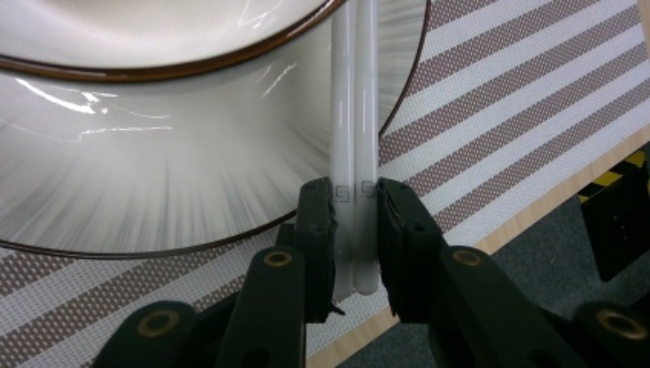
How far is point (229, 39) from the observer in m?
0.120

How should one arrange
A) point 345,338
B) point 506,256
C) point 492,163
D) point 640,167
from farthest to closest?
point 640,167
point 506,256
point 492,163
point 345,338

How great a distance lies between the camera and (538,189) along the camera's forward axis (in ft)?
0.595

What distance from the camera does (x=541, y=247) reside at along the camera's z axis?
1.035 meters

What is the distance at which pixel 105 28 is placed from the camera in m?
0.109

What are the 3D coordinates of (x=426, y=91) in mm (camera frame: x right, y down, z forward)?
(47, -43, 154)

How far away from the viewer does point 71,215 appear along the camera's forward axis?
0.094 m

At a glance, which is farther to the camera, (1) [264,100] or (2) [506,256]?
(2) [506,256]

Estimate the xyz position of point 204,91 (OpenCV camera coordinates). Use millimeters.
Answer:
(-42, -32, 116)

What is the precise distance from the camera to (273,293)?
2.34 inches

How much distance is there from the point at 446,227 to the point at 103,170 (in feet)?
0.476

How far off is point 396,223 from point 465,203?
102 millimetres

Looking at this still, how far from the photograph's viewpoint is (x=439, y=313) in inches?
2.79

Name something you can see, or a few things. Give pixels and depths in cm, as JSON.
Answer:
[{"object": "bowl", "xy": [138, 39], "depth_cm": 11.2}, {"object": "plate", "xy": [154, 207], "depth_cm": 10.5}]

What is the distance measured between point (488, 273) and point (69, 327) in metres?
0.134

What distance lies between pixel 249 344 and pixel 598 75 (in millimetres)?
237

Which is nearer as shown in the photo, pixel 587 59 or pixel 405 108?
pixel 405 108

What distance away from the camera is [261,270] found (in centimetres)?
6.6
